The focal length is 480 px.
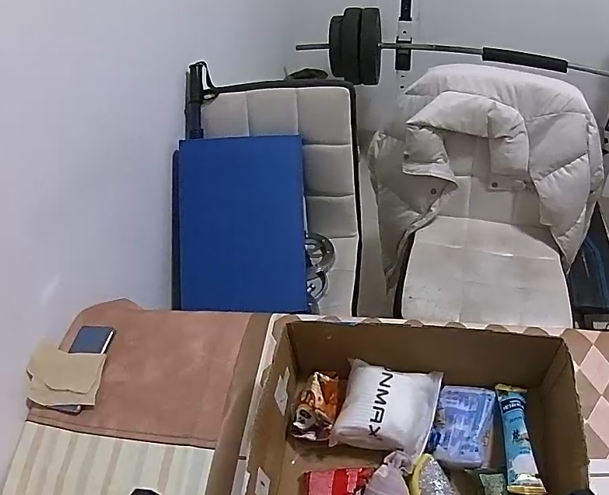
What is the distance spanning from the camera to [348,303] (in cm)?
109.7

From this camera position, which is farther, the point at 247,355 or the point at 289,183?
the point at 289,183

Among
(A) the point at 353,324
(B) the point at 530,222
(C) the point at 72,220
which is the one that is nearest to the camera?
(A) the point at 353,324

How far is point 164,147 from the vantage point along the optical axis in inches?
40.98

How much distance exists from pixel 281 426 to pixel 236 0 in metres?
1.276

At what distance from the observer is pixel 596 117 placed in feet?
6.449

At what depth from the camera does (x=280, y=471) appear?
510mm

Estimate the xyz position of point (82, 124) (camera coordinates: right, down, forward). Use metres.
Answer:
(-0.384, -0.229, 0.754)

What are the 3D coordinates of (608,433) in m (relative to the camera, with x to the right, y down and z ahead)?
(0.393, 0.225, 0.490)

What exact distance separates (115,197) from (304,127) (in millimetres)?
476

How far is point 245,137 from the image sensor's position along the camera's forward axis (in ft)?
3.605

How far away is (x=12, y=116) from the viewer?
589mm

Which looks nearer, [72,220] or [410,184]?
[72,220]

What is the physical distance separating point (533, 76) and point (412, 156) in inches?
15.10

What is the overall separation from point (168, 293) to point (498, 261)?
816 millimetres

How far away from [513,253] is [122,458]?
3.387ft

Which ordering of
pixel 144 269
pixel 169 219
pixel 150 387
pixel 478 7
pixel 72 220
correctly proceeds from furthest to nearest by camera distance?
pixel 478 7 > pixel 169 219 > pixel 144 269 > pixel 72 220 > pixel 150 387

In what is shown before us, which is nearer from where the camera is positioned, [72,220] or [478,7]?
[72,220]

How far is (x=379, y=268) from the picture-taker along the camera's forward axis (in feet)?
4.757

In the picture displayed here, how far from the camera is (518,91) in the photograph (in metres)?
1.051

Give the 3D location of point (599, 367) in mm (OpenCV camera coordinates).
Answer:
(413, 153, 562)

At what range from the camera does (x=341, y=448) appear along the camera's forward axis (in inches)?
20.70

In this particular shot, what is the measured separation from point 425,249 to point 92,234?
0.793 m
